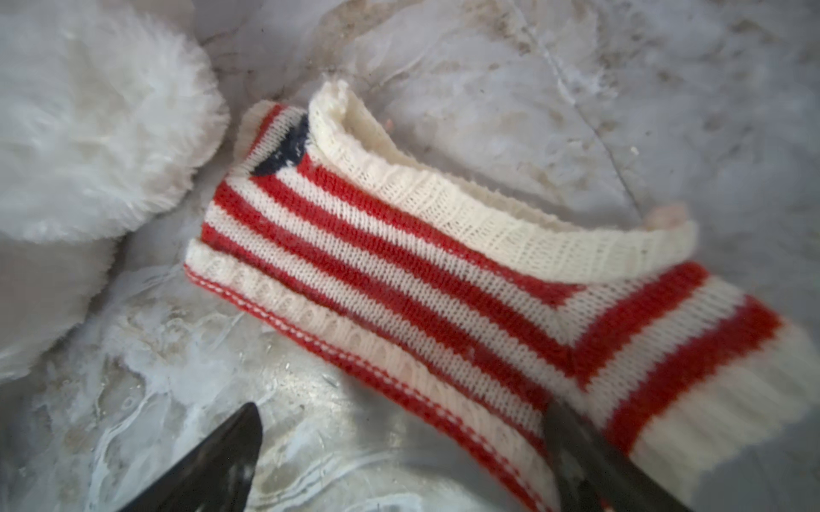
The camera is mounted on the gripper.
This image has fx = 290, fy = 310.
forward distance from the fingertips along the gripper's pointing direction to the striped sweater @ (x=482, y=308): 1.8 centimetres
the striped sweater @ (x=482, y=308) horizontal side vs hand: right
